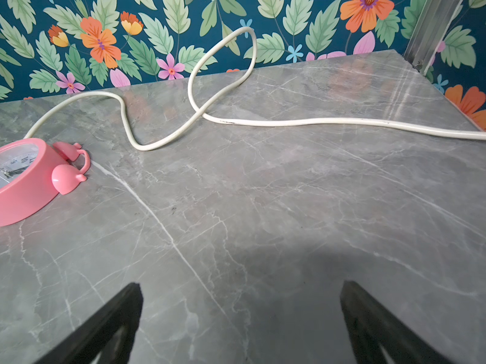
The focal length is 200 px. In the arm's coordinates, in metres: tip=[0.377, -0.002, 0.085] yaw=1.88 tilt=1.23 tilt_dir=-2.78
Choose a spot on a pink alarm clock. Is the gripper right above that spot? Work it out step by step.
Pink alarm clock: at (2, 185)
Where the gripper would land: (251, 326)
Offset right in the picture ≈ -0.282 m
Offset up in the picture ≈ 0.126 m
Picture right, in the arm's axes = (cos(yaw), sin(yaw)) = (cos(1.88), sin(1.88)) = (-0.304, 0.953)
Picture up, in the arm's axes = (-sin(yaw), cos(yaw)) = (-0.953, -0.304)
Move = offset right · picture right + offset up · picture up = -0.282 · (-0.304, 0.953) + 0.126 · (-0.953, -0.304) = (-0.034, -0.307) m
Target = tip + move = (0.377, -0.002) + (-0.034, -0.307) = (0.343, -0.309) m
Distance to move = √((-0.034)² + (-0.307)²) = 0.309 m
Lined up (within 0.02 m)? 0.309 ≥ 0.02, so no
